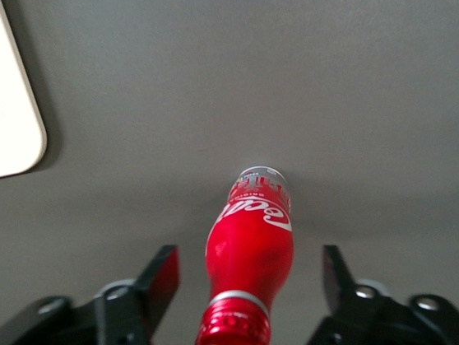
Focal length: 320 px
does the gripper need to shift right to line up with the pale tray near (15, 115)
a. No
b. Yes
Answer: a.
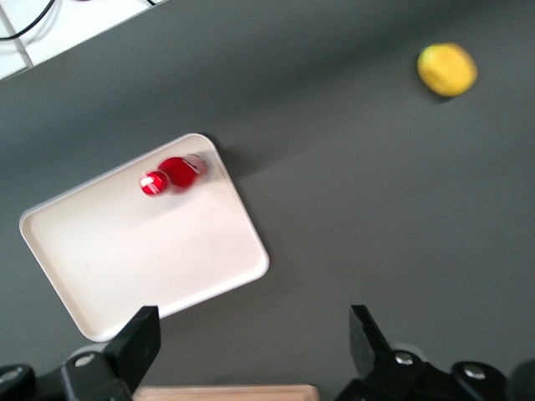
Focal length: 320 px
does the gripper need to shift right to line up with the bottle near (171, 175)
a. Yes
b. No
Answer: b.
